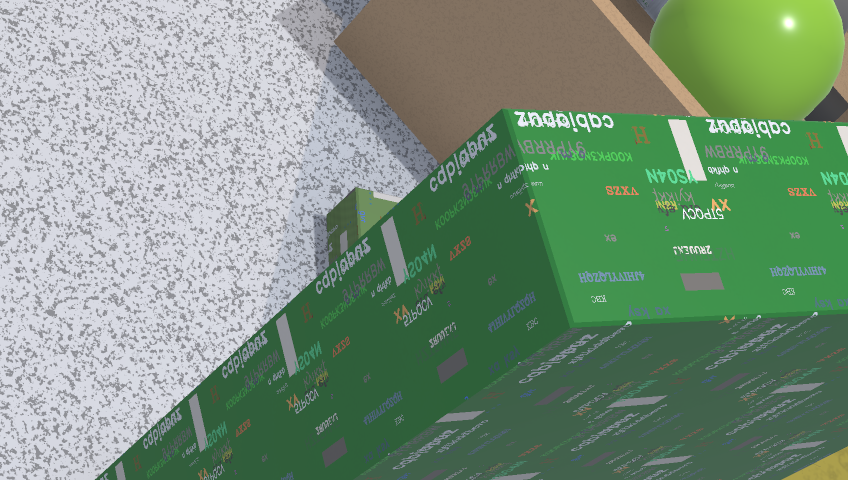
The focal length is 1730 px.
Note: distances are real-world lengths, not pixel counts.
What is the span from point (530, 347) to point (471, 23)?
13.28 inches

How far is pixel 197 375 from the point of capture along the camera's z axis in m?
0.632

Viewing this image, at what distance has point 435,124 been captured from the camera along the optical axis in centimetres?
72.8

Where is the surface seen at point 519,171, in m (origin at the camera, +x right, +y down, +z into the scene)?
(0.021, -0.015, 0.373)

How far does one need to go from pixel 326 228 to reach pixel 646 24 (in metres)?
0.236

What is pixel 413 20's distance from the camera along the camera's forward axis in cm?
70.6

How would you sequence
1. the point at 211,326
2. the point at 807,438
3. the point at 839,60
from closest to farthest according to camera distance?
the point at 807,438 → the point at 211,326 → the point at 839,60

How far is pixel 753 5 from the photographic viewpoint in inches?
26.63

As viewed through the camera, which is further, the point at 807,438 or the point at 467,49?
the point at 467,49

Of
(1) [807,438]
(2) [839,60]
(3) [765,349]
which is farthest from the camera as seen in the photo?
(2) [839,60]

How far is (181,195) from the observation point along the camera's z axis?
26.13 inches

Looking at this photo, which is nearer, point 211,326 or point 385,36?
point 211,326

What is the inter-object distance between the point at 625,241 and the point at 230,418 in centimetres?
15.1

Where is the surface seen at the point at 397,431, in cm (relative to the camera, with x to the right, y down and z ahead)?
(-0.6, 4.6, 41.3)

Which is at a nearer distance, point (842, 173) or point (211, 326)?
point (842, 173)

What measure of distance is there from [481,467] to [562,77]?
258mm

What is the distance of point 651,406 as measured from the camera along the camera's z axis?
44.0 centimetres

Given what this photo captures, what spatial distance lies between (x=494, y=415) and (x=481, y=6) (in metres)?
0.305

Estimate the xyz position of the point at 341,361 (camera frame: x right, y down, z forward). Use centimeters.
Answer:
(-2.1, 3.0, 43.3)

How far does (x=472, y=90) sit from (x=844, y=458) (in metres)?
0.248

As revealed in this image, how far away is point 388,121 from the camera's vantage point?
736mm

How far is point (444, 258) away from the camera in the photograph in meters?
0.396

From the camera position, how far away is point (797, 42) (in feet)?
2.219
